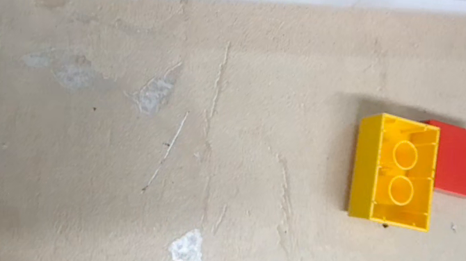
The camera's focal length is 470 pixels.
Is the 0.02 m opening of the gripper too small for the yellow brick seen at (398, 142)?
Yes
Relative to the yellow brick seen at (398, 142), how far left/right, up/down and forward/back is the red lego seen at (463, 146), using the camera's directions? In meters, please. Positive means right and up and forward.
0.040, -0.002, 0.015
